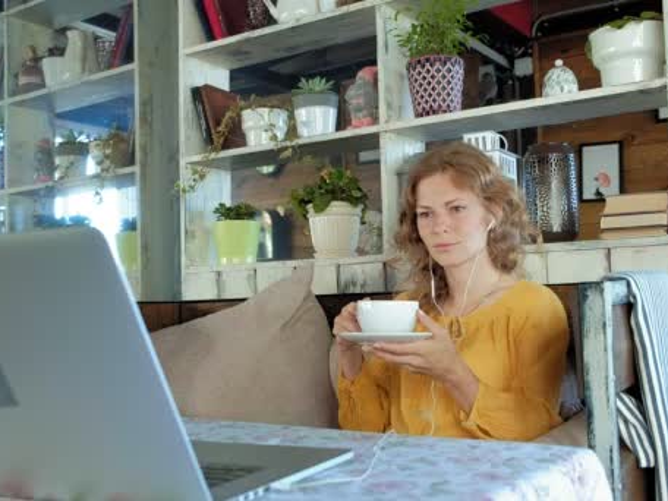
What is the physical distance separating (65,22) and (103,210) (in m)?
0.82

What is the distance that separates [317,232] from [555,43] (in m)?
3.12

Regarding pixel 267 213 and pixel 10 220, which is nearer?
pixel 10 220

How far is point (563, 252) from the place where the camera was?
1825 millimetres

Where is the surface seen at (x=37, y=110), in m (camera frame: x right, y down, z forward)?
(-1.19, -0.56, 3.23)

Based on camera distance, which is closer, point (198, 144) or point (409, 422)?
point (409, 422)

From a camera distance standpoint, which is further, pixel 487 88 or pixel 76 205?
pixel 487 88

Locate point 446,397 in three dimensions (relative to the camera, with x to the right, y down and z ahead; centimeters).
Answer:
(20, 27, 144)

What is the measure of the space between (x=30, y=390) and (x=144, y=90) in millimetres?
2323

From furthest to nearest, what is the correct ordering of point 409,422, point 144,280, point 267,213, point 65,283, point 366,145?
point 267,213 → point 144,280 → point 366,145 → point 409,422 → point 65,283

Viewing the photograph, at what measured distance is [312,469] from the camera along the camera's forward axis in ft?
2.30

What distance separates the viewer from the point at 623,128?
451cm

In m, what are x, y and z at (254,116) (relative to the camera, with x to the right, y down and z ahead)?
(-0.24, -0.40, 2.36)

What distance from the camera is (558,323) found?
1.43 metres

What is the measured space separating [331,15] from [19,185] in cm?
165

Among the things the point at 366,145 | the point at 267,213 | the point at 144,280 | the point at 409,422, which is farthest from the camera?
the point at 267,213

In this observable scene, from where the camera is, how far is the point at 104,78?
289cm

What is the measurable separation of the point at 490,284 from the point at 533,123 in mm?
617

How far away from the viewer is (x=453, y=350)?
128 centimetres

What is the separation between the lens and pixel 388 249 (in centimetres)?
207

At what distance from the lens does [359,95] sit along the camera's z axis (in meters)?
2.19

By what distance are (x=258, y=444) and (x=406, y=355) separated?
17.4 inches

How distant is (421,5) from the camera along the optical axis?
2077mm
